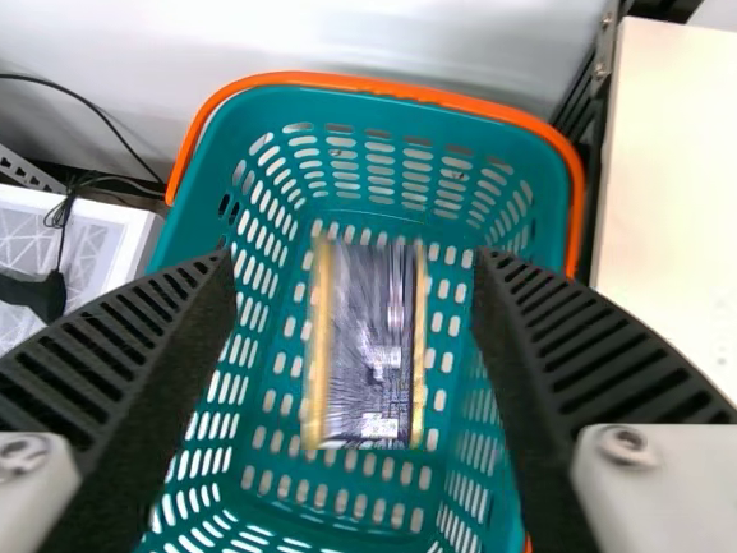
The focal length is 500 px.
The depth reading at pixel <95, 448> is 0.074 m.
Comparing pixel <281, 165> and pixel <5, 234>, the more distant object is pixel <5, 234>.
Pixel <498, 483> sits 0.321 m from the camera.
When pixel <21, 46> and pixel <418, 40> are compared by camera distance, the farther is pixel <21, 46>.
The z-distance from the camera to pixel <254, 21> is 0.475 m.
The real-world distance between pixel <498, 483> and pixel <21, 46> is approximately 0.761 m.
